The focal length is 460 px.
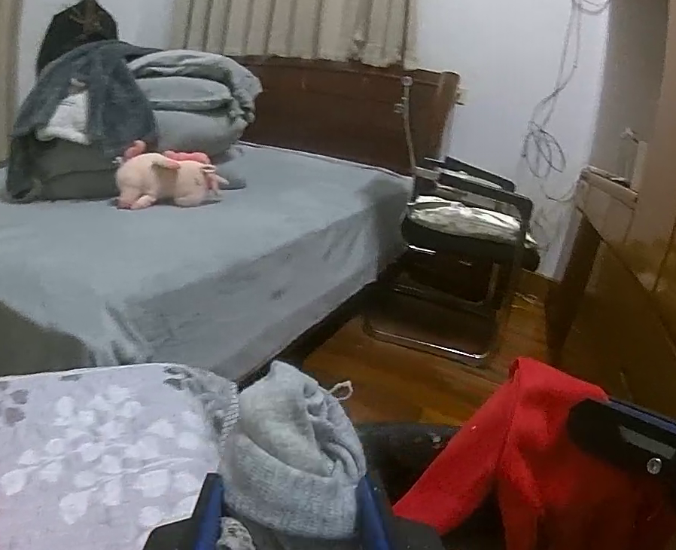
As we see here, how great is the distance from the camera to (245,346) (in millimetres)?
1016

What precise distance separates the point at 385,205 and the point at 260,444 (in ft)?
5.662

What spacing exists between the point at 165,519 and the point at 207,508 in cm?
23.3

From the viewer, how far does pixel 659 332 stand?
0.685m

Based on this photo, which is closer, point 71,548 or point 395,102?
point 71,548

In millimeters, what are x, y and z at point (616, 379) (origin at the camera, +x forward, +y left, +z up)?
(841, -603, -189)

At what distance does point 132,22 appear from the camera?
2.621 meters

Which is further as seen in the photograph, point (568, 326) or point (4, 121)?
point (4, 121)

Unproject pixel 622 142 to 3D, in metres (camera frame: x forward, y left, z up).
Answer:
(1.773, -1.302, 0.667)

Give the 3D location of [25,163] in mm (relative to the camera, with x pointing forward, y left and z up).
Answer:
(1204, 969, 410)

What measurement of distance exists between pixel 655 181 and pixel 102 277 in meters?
1.195

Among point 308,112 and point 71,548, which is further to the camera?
point 308,112

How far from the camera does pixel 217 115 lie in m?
1.373

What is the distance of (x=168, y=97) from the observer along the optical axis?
1.327 m

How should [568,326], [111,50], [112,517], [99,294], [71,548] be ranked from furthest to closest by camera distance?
[568,326]
[111,50]
[99,294]
[112,517]
[71,548]

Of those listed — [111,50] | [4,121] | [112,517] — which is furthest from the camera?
[4,121]

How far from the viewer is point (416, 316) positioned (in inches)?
72.12

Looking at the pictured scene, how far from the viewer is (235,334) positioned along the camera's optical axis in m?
0.968

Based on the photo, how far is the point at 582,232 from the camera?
5.876 ft

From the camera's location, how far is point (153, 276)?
0.761 m

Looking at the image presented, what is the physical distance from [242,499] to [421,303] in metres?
1.905

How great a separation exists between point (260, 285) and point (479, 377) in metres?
0.878

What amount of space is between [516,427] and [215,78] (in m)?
1.464
